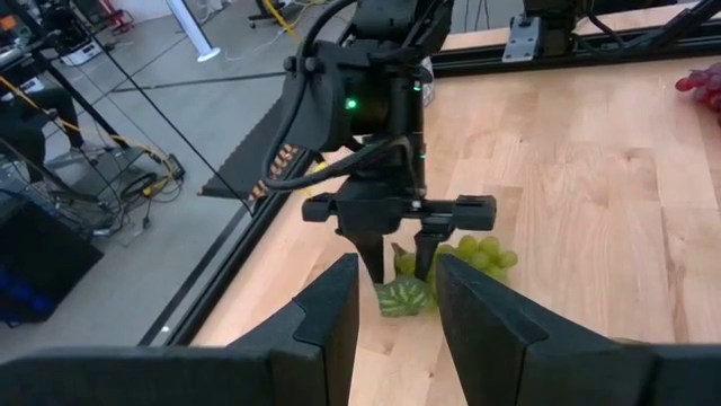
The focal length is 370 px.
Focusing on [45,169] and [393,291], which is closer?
[393,291]

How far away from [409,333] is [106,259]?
95.58 inches

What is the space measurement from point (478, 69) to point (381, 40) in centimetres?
44.3

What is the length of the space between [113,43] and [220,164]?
4.407 metres

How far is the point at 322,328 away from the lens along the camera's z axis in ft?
0.203

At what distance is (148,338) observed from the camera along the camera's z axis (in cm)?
166.6

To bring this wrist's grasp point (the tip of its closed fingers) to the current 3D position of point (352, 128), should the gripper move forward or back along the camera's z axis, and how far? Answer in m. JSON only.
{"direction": "forward", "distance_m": 0.157}

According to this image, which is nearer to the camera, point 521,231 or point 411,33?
point 411,33

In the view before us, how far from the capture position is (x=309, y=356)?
50 mm

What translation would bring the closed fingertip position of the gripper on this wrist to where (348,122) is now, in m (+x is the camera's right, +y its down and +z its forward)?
(-0.020, -0.078, 0.148)

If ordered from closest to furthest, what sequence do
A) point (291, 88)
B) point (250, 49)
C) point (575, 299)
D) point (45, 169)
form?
point (291, 88), point (575, 299), point (45, 169), point (250, 49)

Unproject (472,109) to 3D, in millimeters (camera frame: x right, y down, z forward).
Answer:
(183, -162, 610)

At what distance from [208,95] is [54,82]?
123.5 cm

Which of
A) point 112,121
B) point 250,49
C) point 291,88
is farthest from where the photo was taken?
point 250,49

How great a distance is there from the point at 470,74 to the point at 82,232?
8.514 ft

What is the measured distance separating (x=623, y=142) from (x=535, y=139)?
0.105 metres

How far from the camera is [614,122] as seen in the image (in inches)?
19.39

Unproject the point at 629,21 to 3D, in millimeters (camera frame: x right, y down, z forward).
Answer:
(469, -325, 636)

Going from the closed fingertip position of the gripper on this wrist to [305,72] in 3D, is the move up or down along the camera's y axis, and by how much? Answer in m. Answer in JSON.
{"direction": "up", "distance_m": 0.112}

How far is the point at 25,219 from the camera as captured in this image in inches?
75.06

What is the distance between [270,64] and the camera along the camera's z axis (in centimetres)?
356.1

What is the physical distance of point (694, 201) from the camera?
0.382 m

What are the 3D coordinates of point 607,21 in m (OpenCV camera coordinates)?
(0.446, -0.336, 0.658)

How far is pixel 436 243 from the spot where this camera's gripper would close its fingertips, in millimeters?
216

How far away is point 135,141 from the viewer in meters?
2.885

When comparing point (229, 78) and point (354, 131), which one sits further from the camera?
point (229, 78)

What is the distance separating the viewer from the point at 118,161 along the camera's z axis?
2692 mm
